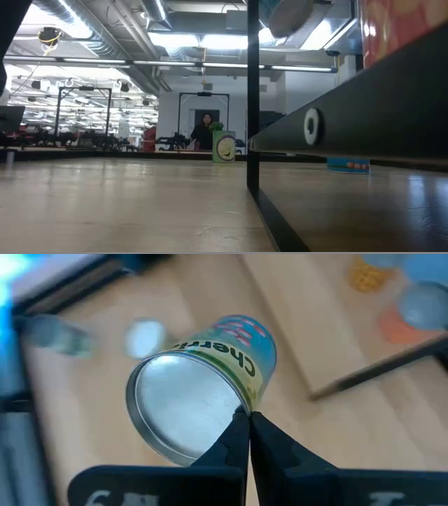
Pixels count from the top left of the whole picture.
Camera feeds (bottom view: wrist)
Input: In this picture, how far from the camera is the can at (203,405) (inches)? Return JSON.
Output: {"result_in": 4.9}
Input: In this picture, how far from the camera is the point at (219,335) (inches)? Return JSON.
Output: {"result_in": 5.5}
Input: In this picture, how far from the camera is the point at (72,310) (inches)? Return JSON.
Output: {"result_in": 21.1}
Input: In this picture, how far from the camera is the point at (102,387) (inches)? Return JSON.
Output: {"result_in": 18.8}
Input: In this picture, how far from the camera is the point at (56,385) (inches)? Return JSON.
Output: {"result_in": 19.9}
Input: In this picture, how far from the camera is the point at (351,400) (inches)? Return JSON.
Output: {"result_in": 14.3}
